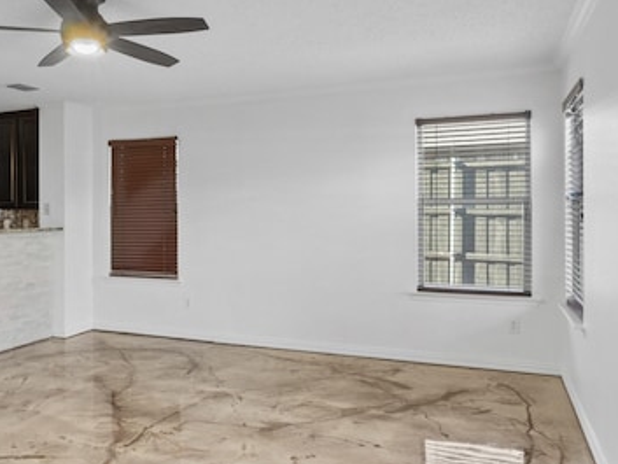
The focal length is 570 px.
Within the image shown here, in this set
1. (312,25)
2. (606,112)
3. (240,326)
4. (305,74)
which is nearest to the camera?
(606,112)

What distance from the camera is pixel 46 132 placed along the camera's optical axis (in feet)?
18.8

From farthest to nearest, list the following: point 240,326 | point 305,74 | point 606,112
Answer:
point 240,326
point 305,74
point 606,112

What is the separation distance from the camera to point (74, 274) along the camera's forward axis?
5808mm

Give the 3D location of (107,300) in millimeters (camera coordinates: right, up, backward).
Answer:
(-2213, -746, -6041)

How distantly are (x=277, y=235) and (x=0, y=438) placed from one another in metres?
2.96

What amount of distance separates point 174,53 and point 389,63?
1653 millimetres

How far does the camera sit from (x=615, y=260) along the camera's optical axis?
2.71 m

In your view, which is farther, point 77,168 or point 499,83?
point 77,168

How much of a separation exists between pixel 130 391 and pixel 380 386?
1875mm

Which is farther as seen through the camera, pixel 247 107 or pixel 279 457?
pixel 247 107

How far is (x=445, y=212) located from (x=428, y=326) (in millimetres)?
992

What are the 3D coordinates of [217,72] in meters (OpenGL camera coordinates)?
(-0.75, 1.30, -4.56)

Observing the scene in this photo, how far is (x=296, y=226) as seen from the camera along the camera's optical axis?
17.7 ft

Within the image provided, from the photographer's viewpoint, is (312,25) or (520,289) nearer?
(312,25)

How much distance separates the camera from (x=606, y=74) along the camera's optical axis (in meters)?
2.91

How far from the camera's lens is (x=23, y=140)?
19.2ft

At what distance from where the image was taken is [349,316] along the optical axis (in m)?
5.28

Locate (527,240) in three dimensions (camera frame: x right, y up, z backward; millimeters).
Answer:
(1745, -64, -4845)

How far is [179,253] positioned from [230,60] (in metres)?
2.31

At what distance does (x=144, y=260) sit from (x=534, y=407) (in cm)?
386

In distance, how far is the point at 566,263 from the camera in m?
4.62

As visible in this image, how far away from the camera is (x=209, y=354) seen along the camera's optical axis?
524 centimetres
